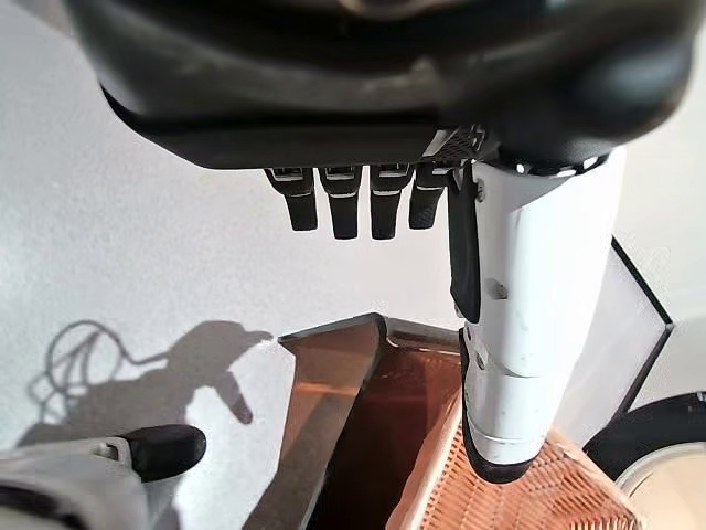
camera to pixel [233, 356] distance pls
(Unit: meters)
0.571 m, roughly.
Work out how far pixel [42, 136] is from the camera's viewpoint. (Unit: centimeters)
About 56.1 cm.
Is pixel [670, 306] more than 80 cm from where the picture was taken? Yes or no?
Yes
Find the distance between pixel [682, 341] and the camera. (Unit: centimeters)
Estimated at 132.5 cm.
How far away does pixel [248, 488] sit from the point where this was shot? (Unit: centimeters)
50.8 cm, roughly.
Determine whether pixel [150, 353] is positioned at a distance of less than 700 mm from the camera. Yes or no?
Yes
